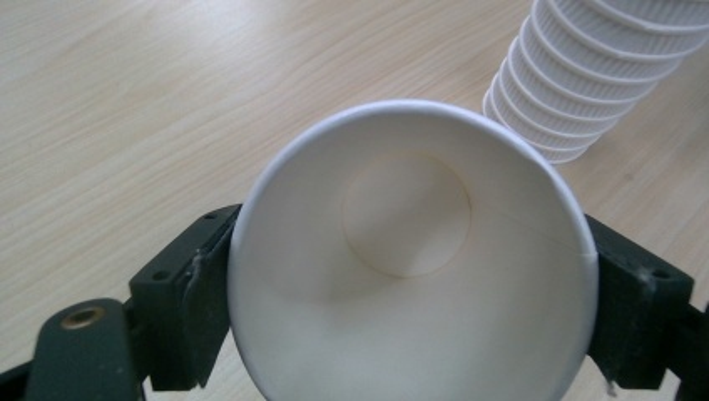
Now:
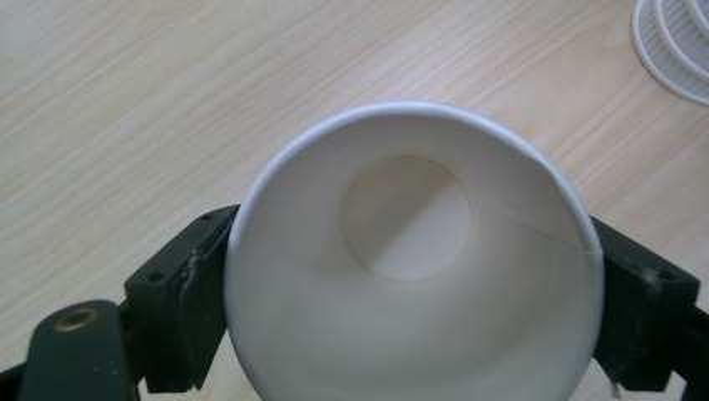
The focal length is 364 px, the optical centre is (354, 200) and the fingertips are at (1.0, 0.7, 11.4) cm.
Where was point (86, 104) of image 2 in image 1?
[57, 160]
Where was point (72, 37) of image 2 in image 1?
[54, 110]
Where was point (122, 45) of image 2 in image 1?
[98, 117]
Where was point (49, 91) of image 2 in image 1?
[25, 149]
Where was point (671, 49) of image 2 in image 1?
[519, 116]
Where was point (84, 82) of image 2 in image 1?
[59, 143]
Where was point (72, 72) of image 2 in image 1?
[49, 136]
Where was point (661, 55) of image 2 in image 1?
[514, 122]
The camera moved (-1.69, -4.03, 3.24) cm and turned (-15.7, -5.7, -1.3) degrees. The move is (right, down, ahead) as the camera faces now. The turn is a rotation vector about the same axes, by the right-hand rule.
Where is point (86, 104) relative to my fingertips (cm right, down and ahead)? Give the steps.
In image 1: (57, 160)
Lens distortion: small
Without the rotation = (57, 160) rotated by (15.7, 5.7, 1.3) degrees = (97, 54)
Disparity in y = 54 - 104 = -50 px
Pixels from centre = 54 - 200 = -146 px
Depth = (focal length × move down - pixels from centre × move ahead) / disparity = (364 × (-4.03) - (-146) × 3.24) / (-50) = (-1466.92 - (-473.04)) / (-50) = -993.88 / (-50) = 19.9 cm
Right of the camera ≈ -14.9 cm
Down from the camera ≈ -5.3 cm
Offset = (right, down, depth) - fingertips = (-14.9, -5.3, 19.9) - (1.0, 0.7, 11.4) = (-15.9, -6.0, 8.5) cm
Would closing now pinch that exact spot? no
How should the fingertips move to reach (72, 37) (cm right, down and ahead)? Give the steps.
In image 1: (54, 110)
Lens distortion: small
Without the rotation = (54, 110) rotated by (15.7, 5.7, 1.3) degrees = (85, -2)
Disparity in y = -2 - 37 = -39 px
Pixels from centre = -2 - 200 = -202 px
Depth = (focal length × move down - pixels from centre × move ahead) / disparity = (364 × (-4.03) - (-202) × 3.24) / (-39) = (-1466.92 - (-654.48)) / (-39) = -812.44 / (-39) = 20.8 cm
Right of the camera ≈ -16.3 cm
Down from the camera ≈ -9.5 cm
Offset = (right, down, depth) - fingertips = (-16.3, -9.5, 20.8) - (1.0, 0.7, 11.4) = (-17.3, -10.2, 9.4) cm
Would closing now pinch that exact spot? no
